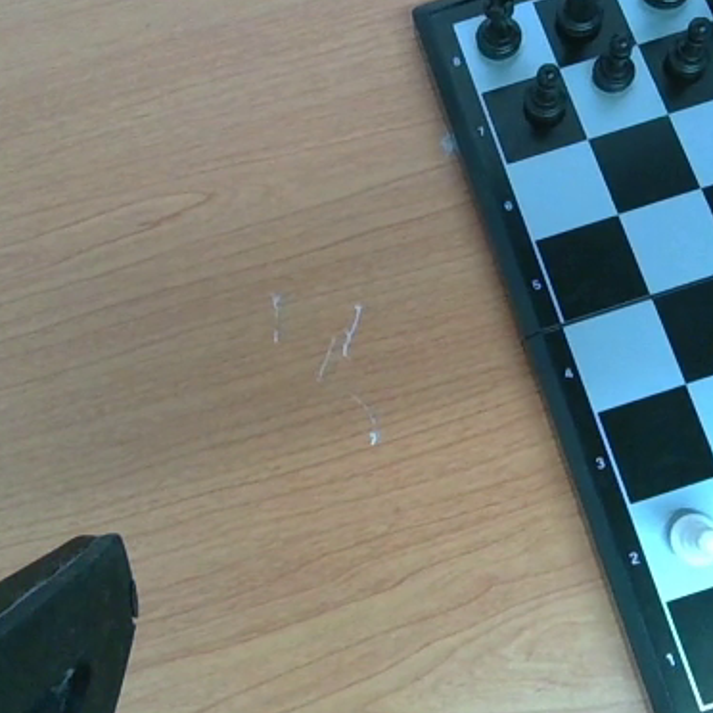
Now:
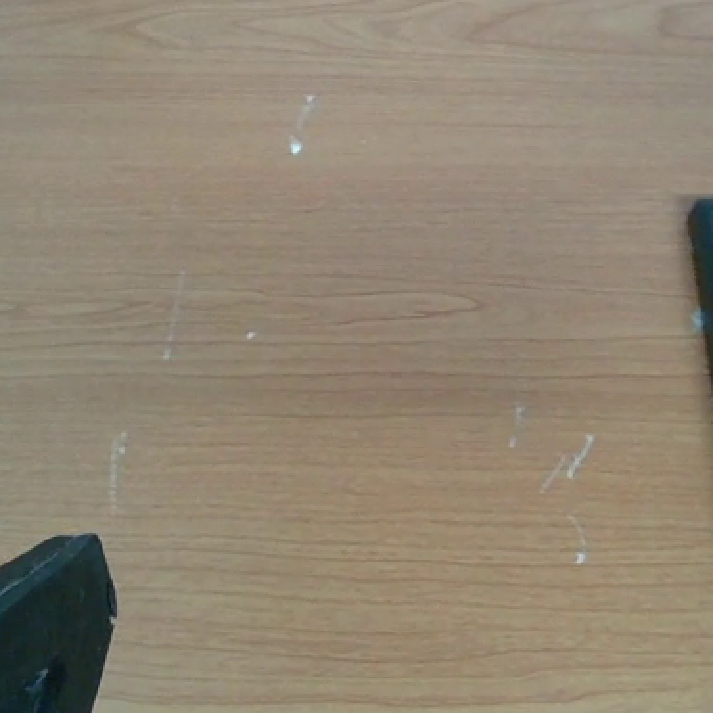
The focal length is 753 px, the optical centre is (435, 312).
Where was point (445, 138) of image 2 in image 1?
[128, 15]
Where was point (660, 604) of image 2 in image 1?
[466, 460]
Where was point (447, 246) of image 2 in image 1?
[157, 140]
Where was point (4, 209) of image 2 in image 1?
out of view
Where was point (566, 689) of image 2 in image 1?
[387, 576]
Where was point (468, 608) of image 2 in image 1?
[268, 526]
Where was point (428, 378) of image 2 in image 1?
[169, 294]
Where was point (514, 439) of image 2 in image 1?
[277, 333]
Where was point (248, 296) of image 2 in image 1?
out of view
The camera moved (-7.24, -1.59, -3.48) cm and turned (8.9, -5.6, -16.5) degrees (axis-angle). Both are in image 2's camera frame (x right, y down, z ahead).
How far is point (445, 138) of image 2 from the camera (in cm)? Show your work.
In image 1: (128, 15)
Lens distortion: small
With the camera's turn undone = (128, 15) rotated by (-8.9, 5.6, 16.5) degrees = (296, 91)
Shift in x = 296 − 445 = -149 px
Pixels from centre = 296 − 435 = -139 px
Depth = (focal length × move right − pixels from centre × move ahead) ÷ shift = (753 × (-7.24) − (-139) × (-3.48)) ÷ (-149) = (-5451.72 − 483.72) ÷ (-149) = -5935.44 ÷ (-149) = 39.8 cm
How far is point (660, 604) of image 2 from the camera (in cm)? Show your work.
In image 1: (466, 460)
Lens distortion: small
With the camera's turn undone = (466, 460) rotated by (-8.9, 5.6, 16.5) degrees = (479, 600)
Shift in x = 479 − 660 = -181 px
Pixels from centre = 479 − 435 = 44 px
Depth = (focal length × move right − pixels from centre × move ahead) ÷ shift = (753 × (-7.24) − 44 × (-3.48)) ÷ (-181) = (-5451.72 − (-153.12)) ÷ (-181) = -5298.6 ÷ (-181) = 29.3 cm
